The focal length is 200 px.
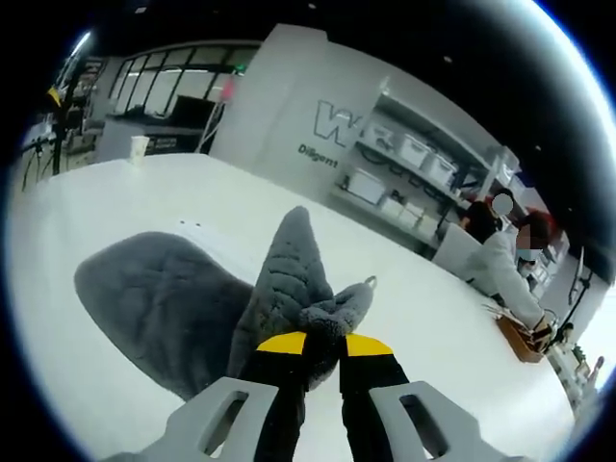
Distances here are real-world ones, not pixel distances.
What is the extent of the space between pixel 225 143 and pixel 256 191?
2.04m

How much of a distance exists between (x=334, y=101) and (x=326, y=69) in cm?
48.0

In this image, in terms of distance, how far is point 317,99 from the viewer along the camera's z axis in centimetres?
205.9

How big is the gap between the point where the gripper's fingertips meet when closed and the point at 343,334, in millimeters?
27

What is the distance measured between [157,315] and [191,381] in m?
0.07

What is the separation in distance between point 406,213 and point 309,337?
2.31m

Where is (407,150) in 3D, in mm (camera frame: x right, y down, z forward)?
(819, -831, 1639)

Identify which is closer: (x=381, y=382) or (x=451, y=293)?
(x=381, y=382)

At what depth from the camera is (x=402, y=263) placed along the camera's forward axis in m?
0.68

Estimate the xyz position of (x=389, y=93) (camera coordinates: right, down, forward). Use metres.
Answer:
(0.654, -1.372, 1.465)

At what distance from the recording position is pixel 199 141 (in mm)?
2039

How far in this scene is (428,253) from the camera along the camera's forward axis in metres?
2.59

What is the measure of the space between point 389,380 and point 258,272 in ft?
0.92

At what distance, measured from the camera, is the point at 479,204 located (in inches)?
57.15

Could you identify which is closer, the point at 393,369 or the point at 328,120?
the point at 393,369

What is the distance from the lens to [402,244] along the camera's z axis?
2610 mm

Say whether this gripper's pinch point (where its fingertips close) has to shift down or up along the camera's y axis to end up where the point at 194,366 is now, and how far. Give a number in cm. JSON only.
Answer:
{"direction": "down", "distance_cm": 4.8}

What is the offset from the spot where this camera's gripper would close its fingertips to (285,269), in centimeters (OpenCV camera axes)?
(-3.4, -3.6, 0.6)

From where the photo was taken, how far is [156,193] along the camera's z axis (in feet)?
1.15

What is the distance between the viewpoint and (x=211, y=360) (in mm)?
132

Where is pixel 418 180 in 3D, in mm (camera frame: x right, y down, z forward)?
(1270, -764, 2326)

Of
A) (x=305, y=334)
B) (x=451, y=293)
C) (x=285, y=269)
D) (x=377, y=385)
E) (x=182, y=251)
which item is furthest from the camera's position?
(x=451, y=293)

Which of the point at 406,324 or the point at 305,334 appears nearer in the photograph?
the point at 305,334

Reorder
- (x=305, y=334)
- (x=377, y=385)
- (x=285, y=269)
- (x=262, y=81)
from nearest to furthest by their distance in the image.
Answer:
1. (x=377, y=385)
2. (x=305, y=334)
3. (x=285, y=269)
4. (x=262, y=81)

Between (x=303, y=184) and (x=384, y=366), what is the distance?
2559 mm

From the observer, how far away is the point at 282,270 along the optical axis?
0.435 feet

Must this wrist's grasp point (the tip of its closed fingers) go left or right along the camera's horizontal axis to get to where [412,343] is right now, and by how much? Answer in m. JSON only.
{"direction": "right", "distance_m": 0.157}
